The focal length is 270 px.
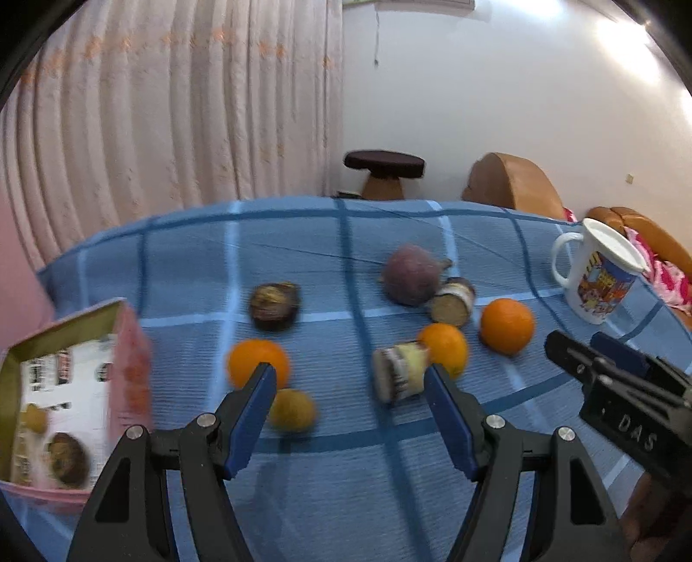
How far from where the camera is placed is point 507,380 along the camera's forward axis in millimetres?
165

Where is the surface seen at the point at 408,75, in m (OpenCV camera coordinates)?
(0.506, -1.875, 1.618)

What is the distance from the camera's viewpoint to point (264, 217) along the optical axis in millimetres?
233

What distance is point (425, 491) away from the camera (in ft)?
0.362

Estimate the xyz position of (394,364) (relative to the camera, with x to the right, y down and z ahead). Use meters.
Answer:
(0.025, 0.036, 0.142)

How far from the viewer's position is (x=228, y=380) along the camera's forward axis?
0.157m

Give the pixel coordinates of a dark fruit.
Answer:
(67,458)

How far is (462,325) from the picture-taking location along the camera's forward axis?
0.651ft

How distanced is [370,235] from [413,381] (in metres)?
0.147

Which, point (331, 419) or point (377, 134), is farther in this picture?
point (377, 134)

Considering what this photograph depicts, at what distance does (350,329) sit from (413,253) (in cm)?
7.6

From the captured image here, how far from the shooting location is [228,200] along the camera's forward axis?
3.752ft

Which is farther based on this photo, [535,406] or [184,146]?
[184,146]

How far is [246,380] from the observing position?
0.139 m

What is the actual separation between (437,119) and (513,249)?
7.233ft

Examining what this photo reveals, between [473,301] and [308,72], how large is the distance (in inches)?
80.23

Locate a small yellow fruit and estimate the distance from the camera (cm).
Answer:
[292, 410], 13.0 cm

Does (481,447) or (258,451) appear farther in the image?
(258,451)

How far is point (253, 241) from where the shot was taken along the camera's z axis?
0.227m

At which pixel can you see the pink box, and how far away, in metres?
(130,355), 0.131 metres
